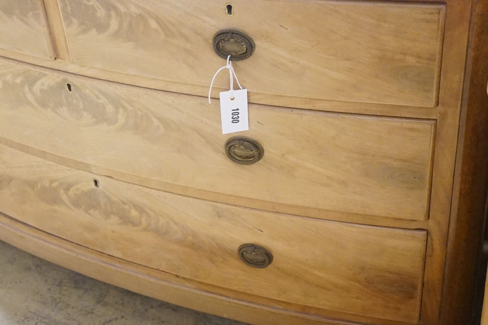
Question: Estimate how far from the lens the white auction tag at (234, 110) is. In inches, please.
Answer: 50 in or so.

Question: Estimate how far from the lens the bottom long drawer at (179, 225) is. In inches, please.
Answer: 57 in or so.

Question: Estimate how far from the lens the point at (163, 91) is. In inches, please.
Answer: 51 in or so.

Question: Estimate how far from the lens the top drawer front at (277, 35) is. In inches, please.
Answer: 47 in or so.

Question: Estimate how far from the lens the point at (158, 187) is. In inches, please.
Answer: 56 in or so.

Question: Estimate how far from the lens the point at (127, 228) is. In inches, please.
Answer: 59 in or so.

